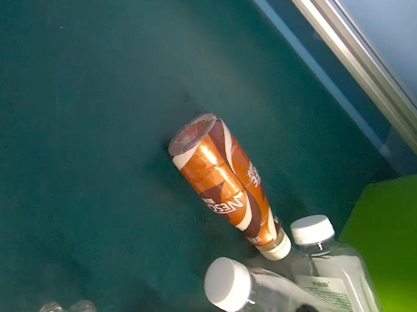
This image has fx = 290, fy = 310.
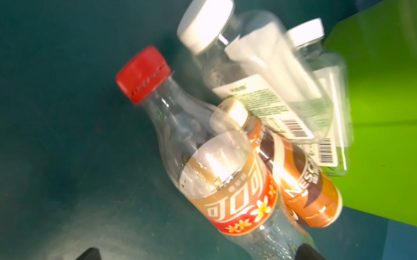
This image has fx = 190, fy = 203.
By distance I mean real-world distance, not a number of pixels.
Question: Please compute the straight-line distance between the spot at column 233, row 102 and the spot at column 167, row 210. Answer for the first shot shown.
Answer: approx 16.2 cm

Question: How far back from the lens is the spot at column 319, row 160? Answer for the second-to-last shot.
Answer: It's roughly 46.4 cm from the lens.

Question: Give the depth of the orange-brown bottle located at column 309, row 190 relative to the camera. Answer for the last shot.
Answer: Estimated at 17.8 cm.

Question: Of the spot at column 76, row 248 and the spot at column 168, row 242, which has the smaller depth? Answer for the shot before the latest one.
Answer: The spot at column 76, row 248 is nearer.

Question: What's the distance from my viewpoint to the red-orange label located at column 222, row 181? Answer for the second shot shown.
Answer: Close to 11.4 cm.

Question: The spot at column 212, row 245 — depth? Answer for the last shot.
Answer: The spot at column 212, row 245 sits about 18.2 cm away.

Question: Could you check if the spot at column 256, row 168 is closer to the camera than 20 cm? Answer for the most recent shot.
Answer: Yes.

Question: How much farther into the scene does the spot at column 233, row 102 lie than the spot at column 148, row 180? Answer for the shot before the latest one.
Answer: About 10.1 cm.

